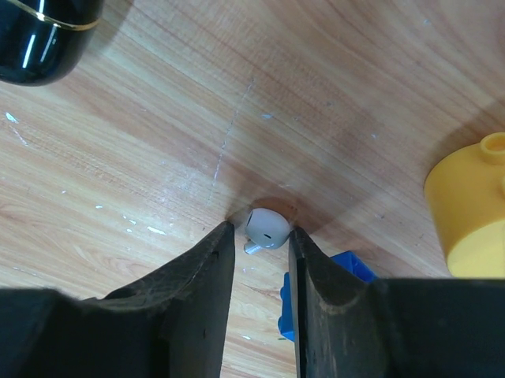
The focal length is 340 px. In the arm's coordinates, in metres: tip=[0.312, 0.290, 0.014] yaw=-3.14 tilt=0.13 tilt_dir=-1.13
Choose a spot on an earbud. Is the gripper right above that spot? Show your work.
Earbud: pixel (267, 224)
Going straight down, the gripper lands at: (260, 227)
Error right in the picture ≈ 0.004 m
Error up in the picture ≈ 0.007 m
Picture right, in the arm's axes = (cos(yaw), sin(yaw)) = (cos(-3.14), sin(-3.14)) = (-1.000, -0.002)
Picture up, in the arm's axes = (-sin(yaw), cos(yaw)) = (0.002, -1.000)
Move = error right × picture right + error up × picture up = 0.004 × (-1.000, -0.002) + 0.007 × (0.002, -1.000) = (-0.004, -0.007) m
Goal = tip + move = (0.312, 0.290) + (-0.004, -0.007) = (0.308, 0.283) m
Distance to move = √((-0.004)² + (-0.007)²) = 0.008 m
Lined up (within 0.02 m)? 0.008 < 0.02, so yes
